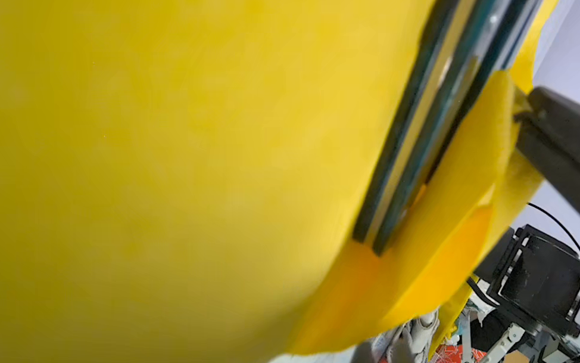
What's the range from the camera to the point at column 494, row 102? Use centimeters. ~7.3 centimeters
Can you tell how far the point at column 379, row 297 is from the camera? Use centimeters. ~8.8 centimeters
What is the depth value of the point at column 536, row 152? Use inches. ~2.9 inches
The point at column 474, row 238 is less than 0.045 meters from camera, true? nope
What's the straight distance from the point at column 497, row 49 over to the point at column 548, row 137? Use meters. ~0.020 meters
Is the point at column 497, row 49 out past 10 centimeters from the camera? nope
